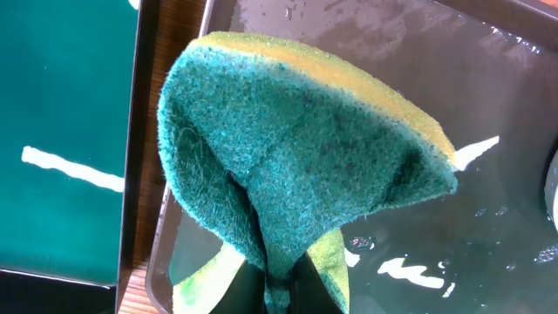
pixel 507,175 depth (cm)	21
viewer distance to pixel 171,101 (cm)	6
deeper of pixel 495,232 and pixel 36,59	pixel 495,232
